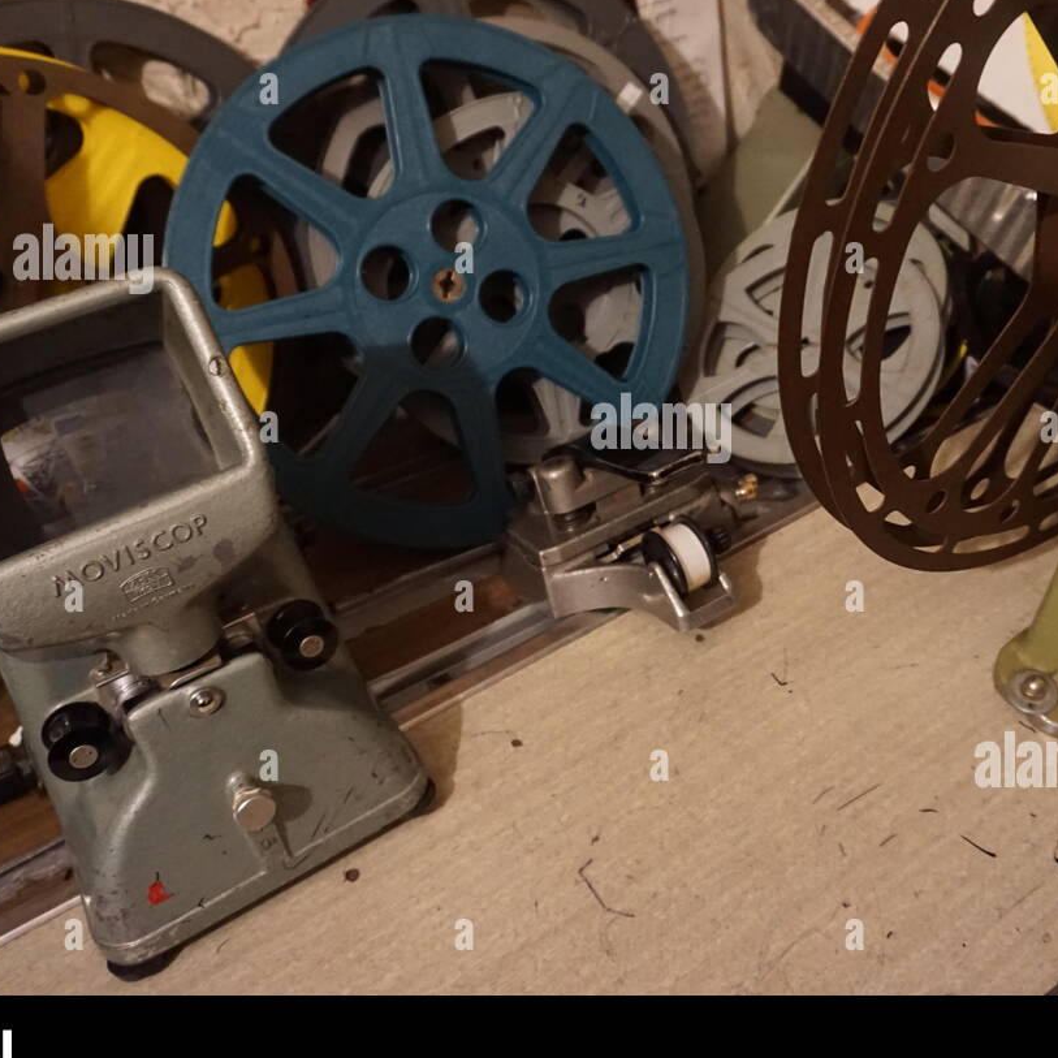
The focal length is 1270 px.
What depth would a depth sensor at the camera report for the spot at <107, 177>? Roughly is fine.
=> 42 centimetres
Can you tell how far the blue film reel seen at <434, 259> is from the camera? Roughly is fine.
=> 43 centimetres
Depth check: which is nearer the camera, the metal bracket seen at <614, 535> or the spot at <242, 914>?
=> the spot at <242, 914>
Camera distance of the gray film reel seen at <756, 344>? Roughly is fine.
=> 49 centimetres
Which is the more distant of the spot at <391, 56> and the spot at <938, 128>?
=> the spot at <391, 56>
Can you measure the blue film reel seen at <434, 259> to the metal bracket seen at <614, 535>? Roughly is fine.
=> 11 centimetres
How far is the gray film reel seen at <756, 344> to the spot at <242, 914>? Roughly is fine.
=> 27 centimetres
